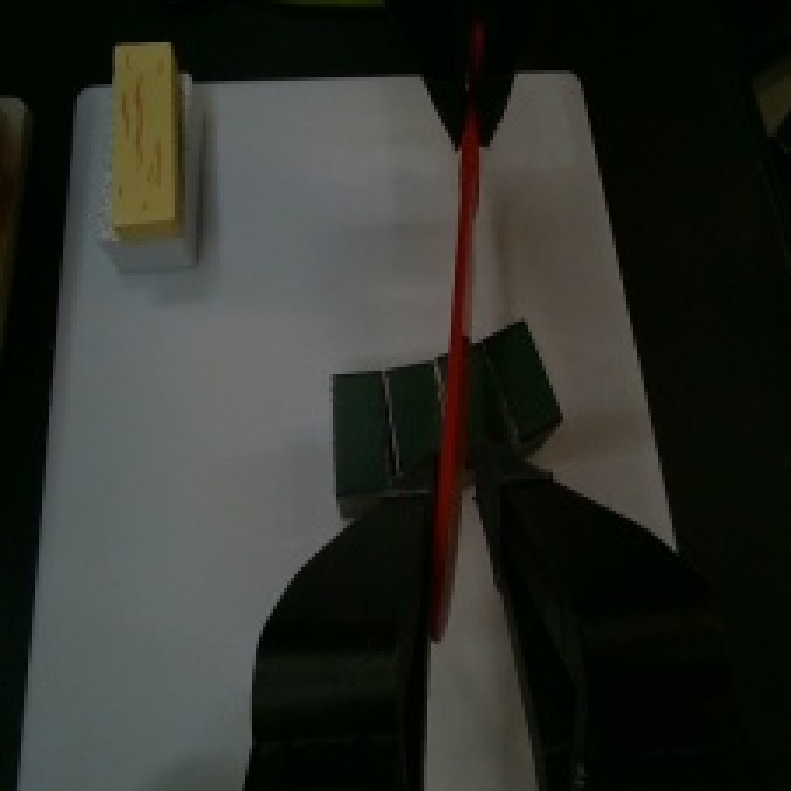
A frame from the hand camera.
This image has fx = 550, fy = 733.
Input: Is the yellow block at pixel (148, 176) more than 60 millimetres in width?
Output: No
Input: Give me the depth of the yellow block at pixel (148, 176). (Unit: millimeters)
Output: 256
